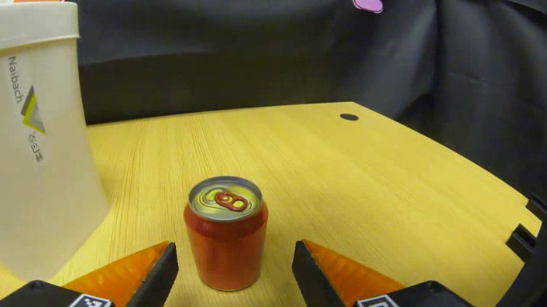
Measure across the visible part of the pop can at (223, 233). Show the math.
Physical span ≈ 5.1 cm
Edges: (187, 233), (266, 233)
Span in pixels = 266 - 187 = 79 px
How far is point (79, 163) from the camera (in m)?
0.199
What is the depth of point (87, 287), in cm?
7.9
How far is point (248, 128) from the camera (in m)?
0.513
